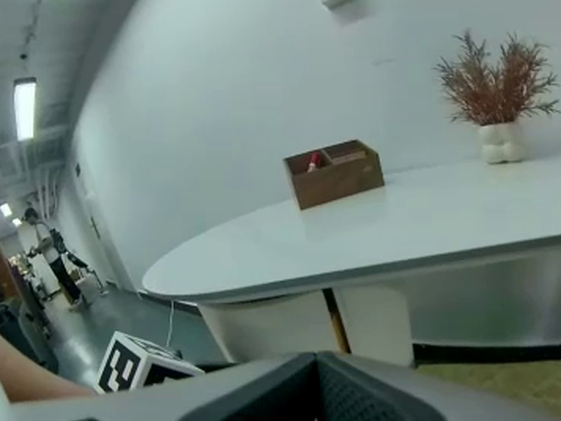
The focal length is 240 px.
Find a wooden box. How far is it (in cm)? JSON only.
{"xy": [336, 174], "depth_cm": 48.2}
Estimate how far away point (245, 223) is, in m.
0.558
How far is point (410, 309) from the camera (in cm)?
78.6
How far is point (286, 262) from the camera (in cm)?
24.2
